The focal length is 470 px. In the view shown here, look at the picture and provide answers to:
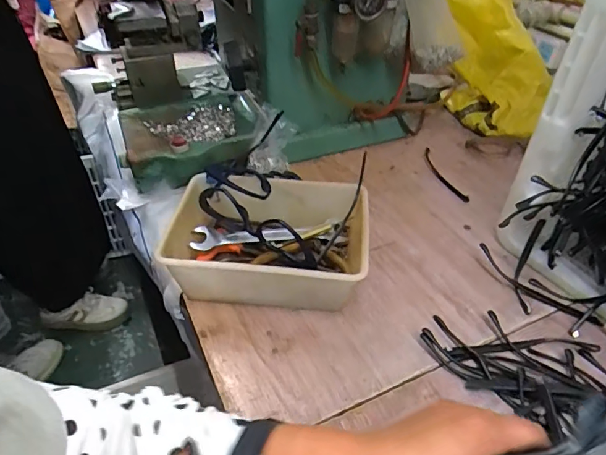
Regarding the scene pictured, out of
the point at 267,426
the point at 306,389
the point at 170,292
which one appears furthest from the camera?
the point at 170,292

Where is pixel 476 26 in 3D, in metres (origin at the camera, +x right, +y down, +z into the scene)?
(0.278, -0.321, 0.754)

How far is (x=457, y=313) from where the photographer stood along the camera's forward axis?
1.578 feet

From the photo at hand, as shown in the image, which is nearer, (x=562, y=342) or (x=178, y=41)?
(x=562, y=342)

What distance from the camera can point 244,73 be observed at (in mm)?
703

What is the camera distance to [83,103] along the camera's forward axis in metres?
0.90

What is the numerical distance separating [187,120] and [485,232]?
0.43m

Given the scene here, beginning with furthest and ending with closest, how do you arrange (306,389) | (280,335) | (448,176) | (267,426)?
1. (448,176)
2. (280,335)
3. (306,389)
4. (267,426)

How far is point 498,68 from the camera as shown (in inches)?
29.56

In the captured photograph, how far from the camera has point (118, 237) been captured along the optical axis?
156.5cm

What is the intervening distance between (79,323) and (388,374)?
3.824ft

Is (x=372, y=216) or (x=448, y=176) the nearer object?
(x=372, y=216)

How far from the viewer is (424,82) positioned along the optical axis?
87.9 centimetres

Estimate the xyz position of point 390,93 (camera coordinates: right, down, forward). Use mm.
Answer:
(129, -197, 692)

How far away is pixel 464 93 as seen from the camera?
830 mm

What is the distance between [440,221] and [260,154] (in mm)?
246

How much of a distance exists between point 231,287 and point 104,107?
55.1cm

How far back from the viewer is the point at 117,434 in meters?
0.29

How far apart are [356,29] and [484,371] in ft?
1.34

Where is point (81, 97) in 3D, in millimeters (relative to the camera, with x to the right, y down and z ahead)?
(-427, -251, 907)

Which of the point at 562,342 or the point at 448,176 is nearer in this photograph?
the point at 562,342

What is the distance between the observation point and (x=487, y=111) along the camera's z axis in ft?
2.51

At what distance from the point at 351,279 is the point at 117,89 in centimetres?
52.2
